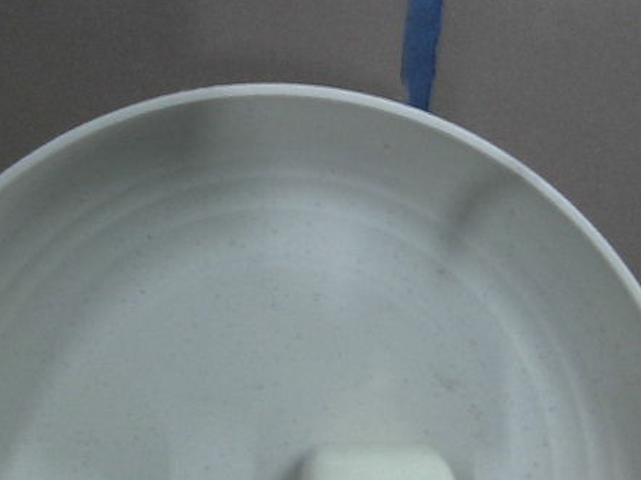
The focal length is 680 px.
[request] Give me the range from the camera to the plate located at (285, 272).
[reply] ~18.7 centimetres.
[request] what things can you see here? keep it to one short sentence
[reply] a pale speckled round dish, a strip of blue tape on a grey-brown surface, and a whitish object at the bottom edge.
[request] depth of pixel (406, 222)
[reply] ~18.5 centimetres.
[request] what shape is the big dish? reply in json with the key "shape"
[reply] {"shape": "round"}
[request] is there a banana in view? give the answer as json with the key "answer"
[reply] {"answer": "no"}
